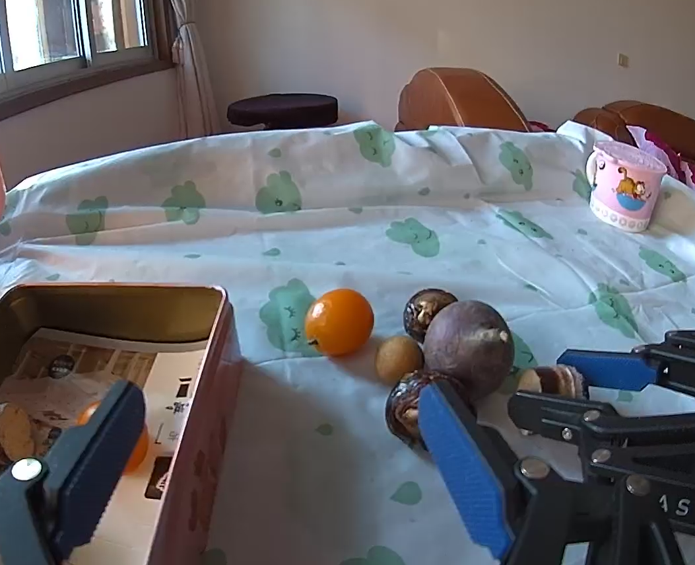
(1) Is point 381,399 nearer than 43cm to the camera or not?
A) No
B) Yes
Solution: B
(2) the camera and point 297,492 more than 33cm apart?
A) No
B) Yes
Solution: A
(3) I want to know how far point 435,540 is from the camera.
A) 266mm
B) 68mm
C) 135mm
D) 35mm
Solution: C
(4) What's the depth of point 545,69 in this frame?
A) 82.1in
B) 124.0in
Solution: A
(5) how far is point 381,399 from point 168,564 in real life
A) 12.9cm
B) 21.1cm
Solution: A
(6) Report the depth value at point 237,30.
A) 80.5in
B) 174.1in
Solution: A
